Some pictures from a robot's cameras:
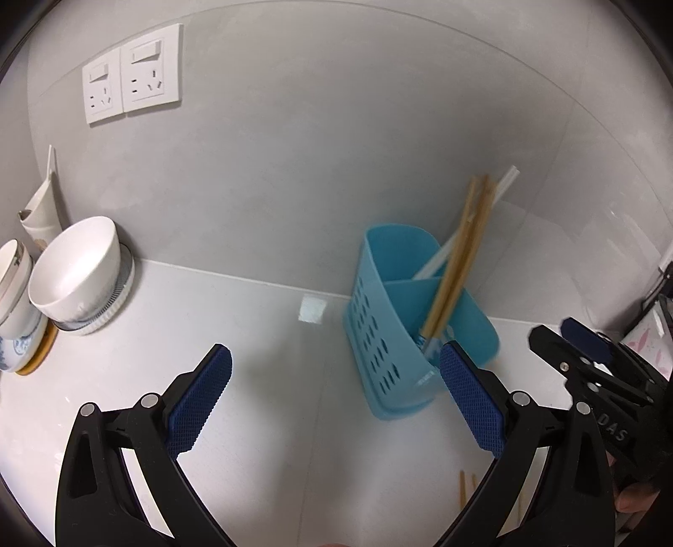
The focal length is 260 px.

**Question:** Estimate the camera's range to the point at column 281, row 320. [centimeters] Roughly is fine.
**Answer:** 31

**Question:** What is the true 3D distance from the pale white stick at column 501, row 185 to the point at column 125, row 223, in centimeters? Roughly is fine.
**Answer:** 48

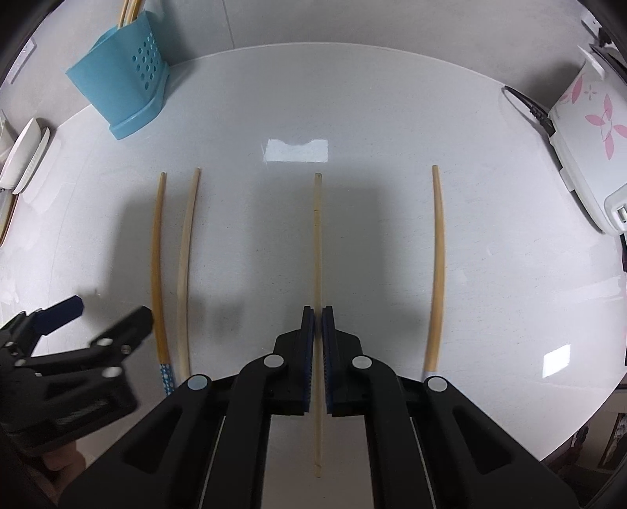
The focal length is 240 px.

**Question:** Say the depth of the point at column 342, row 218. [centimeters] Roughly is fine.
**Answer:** 17

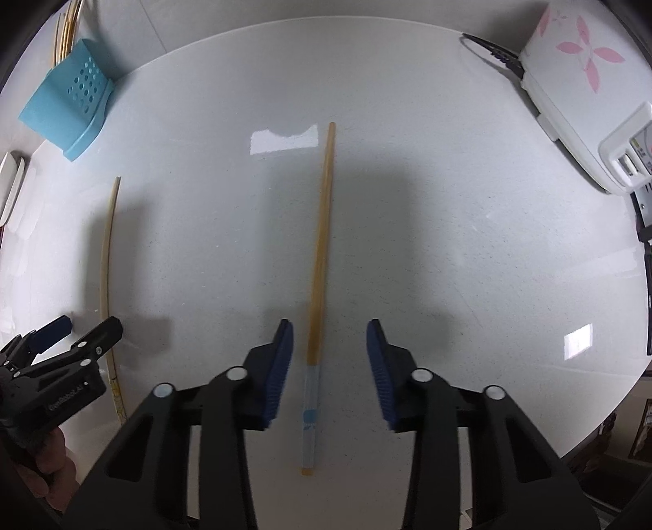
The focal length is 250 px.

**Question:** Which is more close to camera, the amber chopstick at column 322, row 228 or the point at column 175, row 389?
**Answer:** point at column 175, row 389

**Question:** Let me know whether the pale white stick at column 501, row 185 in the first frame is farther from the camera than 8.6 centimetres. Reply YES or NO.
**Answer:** YES

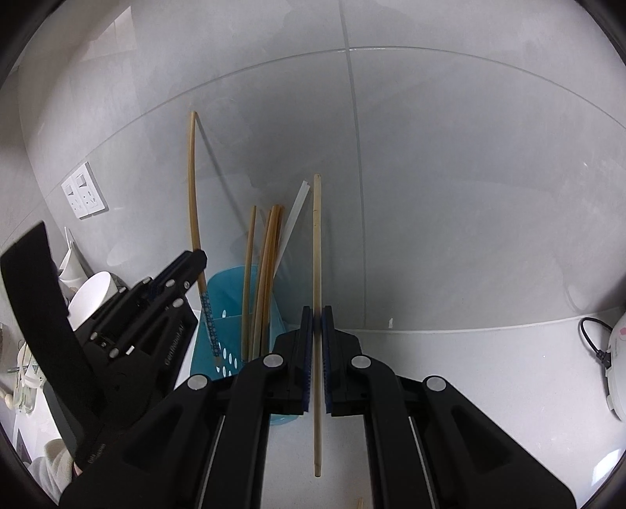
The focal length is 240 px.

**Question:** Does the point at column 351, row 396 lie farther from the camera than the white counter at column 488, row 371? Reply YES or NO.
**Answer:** NO

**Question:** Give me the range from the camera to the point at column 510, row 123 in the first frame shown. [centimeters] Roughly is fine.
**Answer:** 16

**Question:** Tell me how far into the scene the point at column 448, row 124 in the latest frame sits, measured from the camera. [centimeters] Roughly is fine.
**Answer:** 14

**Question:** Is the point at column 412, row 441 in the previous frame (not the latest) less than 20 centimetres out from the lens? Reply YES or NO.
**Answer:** YES

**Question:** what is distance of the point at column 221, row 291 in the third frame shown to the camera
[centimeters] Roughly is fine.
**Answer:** 14

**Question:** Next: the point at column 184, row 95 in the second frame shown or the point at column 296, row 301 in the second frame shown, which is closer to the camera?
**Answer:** point at column 296, row 301 in the second frame shown

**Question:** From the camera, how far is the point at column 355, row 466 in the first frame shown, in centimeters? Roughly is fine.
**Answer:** 21

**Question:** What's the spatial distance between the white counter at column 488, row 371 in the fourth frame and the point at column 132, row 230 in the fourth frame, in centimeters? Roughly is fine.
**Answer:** 56

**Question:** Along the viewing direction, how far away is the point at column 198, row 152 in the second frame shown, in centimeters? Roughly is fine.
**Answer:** 19

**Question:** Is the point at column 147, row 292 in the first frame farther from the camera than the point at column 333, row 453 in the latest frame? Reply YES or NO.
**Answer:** YES

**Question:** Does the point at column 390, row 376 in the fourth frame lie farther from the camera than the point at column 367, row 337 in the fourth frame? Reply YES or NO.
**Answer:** NO

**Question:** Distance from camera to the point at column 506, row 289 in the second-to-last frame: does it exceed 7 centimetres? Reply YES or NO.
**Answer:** YES

